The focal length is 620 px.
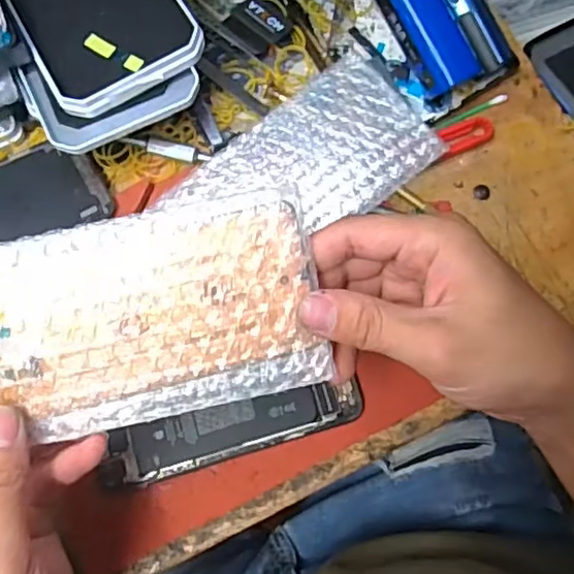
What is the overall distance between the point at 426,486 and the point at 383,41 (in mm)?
352

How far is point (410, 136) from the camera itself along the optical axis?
1.255 feet

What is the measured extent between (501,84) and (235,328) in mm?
273

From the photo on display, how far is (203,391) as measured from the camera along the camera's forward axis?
0.942 ft

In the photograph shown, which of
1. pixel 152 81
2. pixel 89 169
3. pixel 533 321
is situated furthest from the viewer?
pixel 89 169

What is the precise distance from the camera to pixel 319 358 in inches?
11.46

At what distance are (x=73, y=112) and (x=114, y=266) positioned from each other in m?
0.139

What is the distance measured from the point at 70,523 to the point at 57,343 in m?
0.133

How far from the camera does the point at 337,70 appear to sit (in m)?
0.396

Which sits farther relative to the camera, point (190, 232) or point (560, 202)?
point (560, 202)

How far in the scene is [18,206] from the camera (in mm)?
393

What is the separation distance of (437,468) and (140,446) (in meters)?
0.274

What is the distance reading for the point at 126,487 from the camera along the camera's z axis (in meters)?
0.363

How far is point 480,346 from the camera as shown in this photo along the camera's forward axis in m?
0.257

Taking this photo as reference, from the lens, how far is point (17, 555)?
0.256m

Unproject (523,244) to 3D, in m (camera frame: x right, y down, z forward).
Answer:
(0.154, -0.028, 0.403)

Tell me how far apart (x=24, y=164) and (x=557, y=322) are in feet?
1.088

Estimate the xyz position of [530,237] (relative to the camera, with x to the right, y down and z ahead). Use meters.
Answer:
(0.159, -0.032, 0.404)

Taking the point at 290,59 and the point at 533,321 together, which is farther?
the point at 290,59

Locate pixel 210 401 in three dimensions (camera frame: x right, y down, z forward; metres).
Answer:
(-0.035, 0.052, 0.289)

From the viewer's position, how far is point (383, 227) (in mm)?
275

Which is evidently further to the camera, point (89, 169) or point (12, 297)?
point (89, 169)

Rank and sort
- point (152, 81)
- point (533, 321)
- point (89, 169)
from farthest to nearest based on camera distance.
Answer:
point (89, 169), point (152, 81), point (533, 321)
